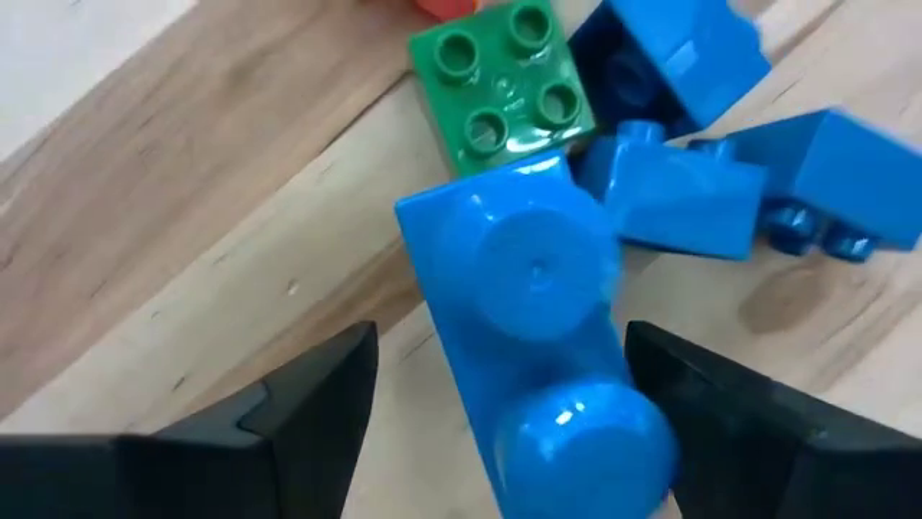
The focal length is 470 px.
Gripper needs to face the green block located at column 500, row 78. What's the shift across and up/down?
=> 3 millimeters to the left, 58 millimeters up
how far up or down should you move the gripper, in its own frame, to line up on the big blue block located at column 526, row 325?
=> 25 millimeters up
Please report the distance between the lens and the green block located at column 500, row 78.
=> About 89 millimeters
